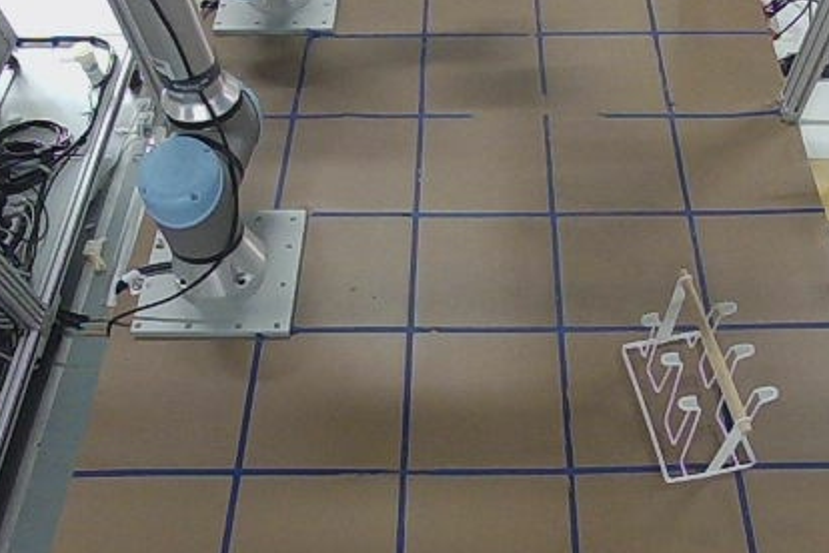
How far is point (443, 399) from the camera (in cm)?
112.0
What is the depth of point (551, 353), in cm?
115.6
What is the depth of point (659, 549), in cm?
100.5
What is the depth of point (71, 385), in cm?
204.0
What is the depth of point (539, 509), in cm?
103.4
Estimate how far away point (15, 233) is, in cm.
206.9
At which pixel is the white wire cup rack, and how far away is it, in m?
(683, 375), 1.139 m
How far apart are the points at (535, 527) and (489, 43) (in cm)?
102.3
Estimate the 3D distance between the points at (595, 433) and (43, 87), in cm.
233.9
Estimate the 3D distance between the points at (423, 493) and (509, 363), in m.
0.246
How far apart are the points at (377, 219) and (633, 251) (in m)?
0.448
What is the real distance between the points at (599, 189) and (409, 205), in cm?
34.2
